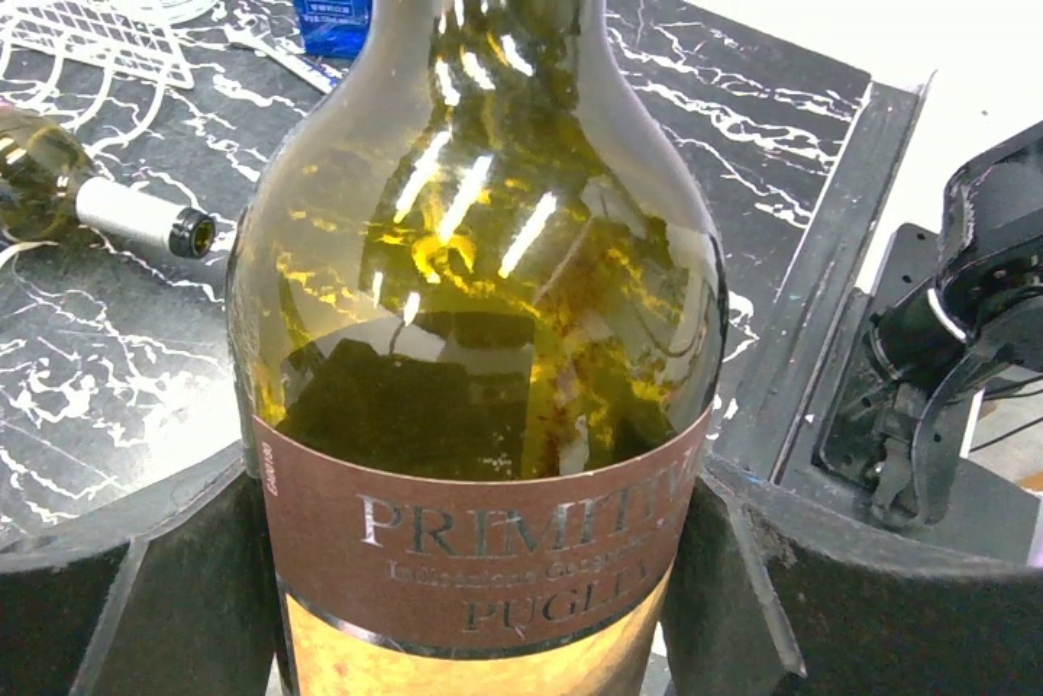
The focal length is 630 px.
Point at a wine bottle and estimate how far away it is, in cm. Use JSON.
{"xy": [477, 290], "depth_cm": 6.7}
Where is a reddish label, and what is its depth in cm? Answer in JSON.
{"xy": [452, 569], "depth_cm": 7.3}
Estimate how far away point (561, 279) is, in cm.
6.8
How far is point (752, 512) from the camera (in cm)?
8.8
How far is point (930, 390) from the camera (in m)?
0.35
